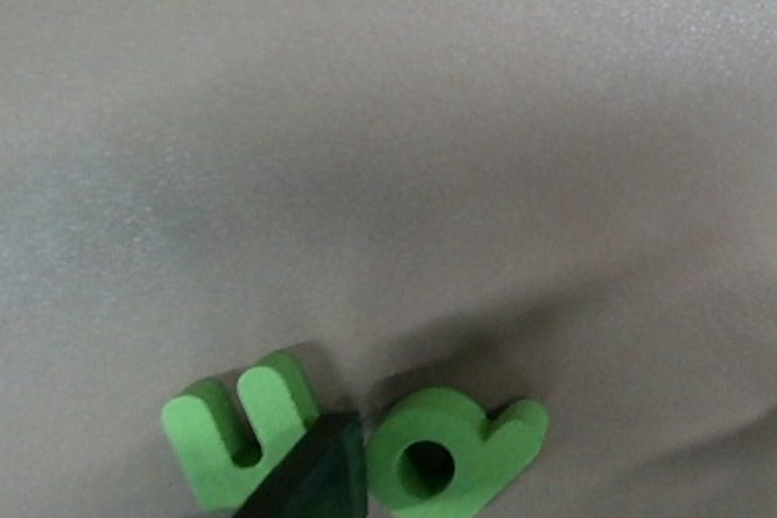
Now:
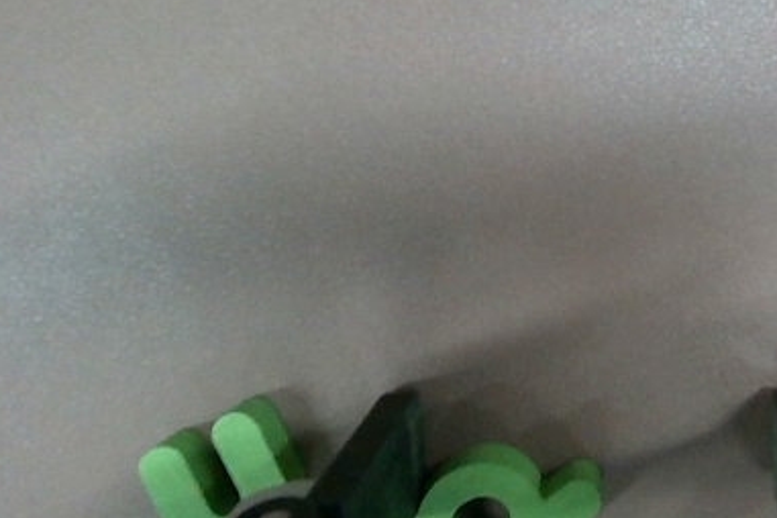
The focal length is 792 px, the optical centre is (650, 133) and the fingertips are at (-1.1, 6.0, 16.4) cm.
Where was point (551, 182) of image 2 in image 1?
[542, 150]
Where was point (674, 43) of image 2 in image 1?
[662, 7]
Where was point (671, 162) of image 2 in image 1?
[665, 128]
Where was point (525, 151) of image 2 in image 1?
[512, 120]
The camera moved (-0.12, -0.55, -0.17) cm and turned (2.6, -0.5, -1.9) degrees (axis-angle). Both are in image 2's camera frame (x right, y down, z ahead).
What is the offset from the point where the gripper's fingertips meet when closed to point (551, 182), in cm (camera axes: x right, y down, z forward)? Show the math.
Match in image 1: (542, 150)
Lens distortion: small
Without the rotation = (542, 150) rotated by (-2.6, 0.5, 1.9) degrees = (548, 182)
Shift in x = 548 − 551 = -3 px, too small to triangulate
Depth ≈ 14.9 cm
Right of the camera = (x − centre x) × depth ÷ focal length = (551 − 650) × 14.9 ÷ 792 = -1.9 cm
Down from the camera = (y − centre y) × depth ÷ focal length = (182 − 133) × 14.9 ÷ 792 = 0.9 cm
Offset = (right, down, depth) − fingertips = (-1.9, 0.9, 14.9) − (-1.1, 6.0, 16.4) = (-0.8, -5.1, -1.5) cm
Is that point where the fingertips would close? no
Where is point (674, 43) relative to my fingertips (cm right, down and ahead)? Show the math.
Match in image 1: (662, 7)
Lens distortion: small
Without the rotation = (662, 7) rotated by (-2.6, 0.5, 1.9) degrees = (672, 44)
Shift in x = 672 − 674 = -2 px, too small to triangulate
Depth ≈ 14.8 cm
Right of the camera = (x − centre x) × depth ÷ focal length = (674 − 650) × 14.8 ÷ 792 = 0.4 cm
Down from the camera = (y − centre y) × depth ÷ focal length = (43 − 133) × 14.8 ÷ 792 = -1.7 cm
Offset = (right, down, depth) − fingertips = (0.4, -1.7, 14.8) − (-1.1, 6.0, 16.4) = (1.5, -7.7, -1.6) cm
Is that point where the fingertips would close? no
